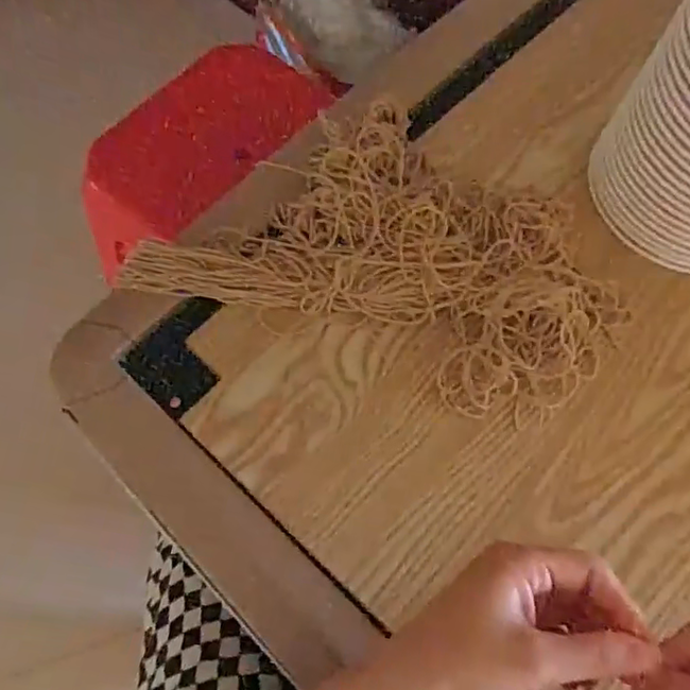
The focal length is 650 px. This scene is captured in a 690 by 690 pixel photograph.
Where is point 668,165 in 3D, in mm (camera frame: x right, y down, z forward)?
(238, -132, 480)

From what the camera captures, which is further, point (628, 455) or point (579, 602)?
point (628, 455)

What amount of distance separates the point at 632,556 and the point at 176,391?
326 millimetres

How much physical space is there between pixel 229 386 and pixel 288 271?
0.094 m

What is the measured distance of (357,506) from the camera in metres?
0.435

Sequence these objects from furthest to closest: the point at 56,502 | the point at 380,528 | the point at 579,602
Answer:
the point at 56,502, the point at 380,528, the point at 579,602

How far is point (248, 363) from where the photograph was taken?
0.467 metres

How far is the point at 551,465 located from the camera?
0.449 meters

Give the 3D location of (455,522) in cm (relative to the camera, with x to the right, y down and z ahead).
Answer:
(7.3, 11.7, 43.1)

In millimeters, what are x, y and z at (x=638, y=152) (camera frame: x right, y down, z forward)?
(219, -144, 489)

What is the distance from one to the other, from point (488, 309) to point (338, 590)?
0.216 meters

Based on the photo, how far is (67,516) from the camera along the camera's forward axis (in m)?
0.601

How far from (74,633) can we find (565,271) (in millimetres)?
548

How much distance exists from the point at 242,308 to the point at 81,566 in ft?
1.080

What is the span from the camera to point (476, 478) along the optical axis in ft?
1.449

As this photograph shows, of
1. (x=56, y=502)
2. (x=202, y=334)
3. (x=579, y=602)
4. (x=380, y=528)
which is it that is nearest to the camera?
(x=579, y=602)

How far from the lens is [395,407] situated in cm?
46.0

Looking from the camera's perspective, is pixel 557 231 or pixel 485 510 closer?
pixel 485 510

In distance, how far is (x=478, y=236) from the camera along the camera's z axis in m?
0.484

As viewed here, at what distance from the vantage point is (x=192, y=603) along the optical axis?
0.562 meters

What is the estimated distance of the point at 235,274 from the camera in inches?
18.92

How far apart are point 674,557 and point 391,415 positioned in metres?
0.207
